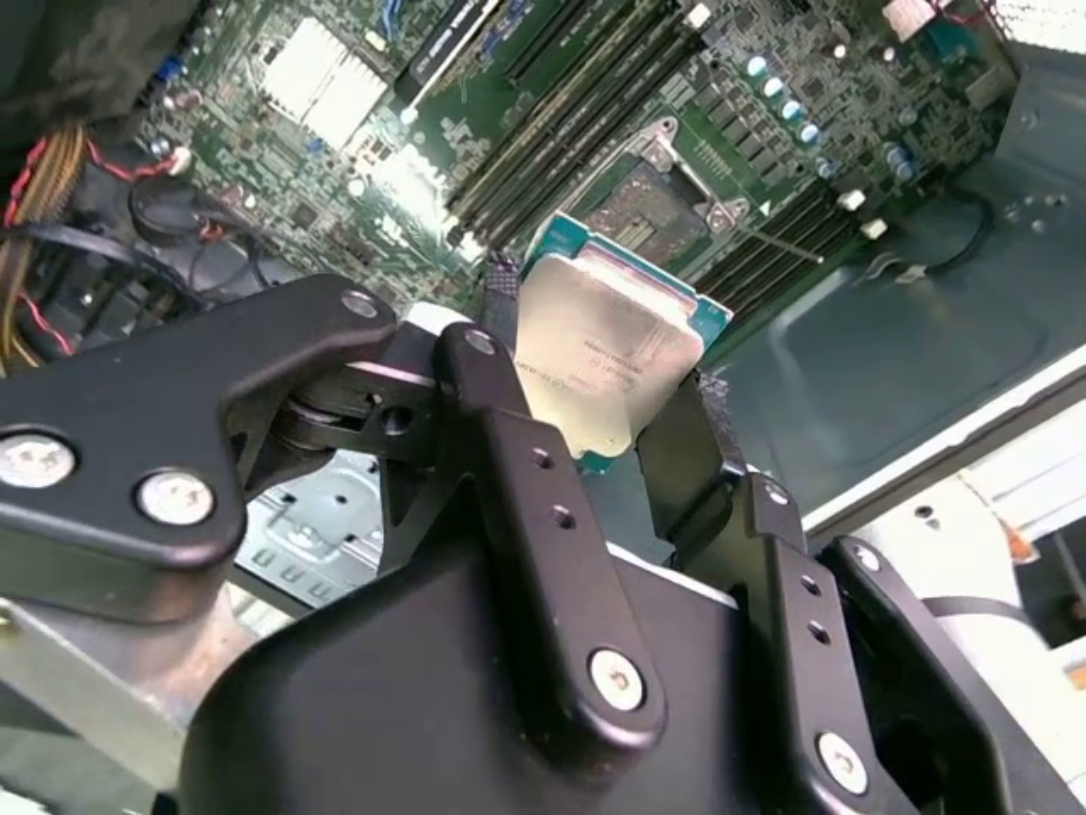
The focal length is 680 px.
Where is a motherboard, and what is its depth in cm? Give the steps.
Position in the image: (740, 140)
Edges: (195, 160), (974, 160)
Size in the image = 974 - 195 = 779 px
True size: about 38.6 cm
Depth = focal length * true size / size in the image = 680 * 38.6 / 779 = 33.7 cm
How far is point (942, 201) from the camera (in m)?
0.325
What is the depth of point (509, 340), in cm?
12.2
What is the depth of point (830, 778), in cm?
6.4
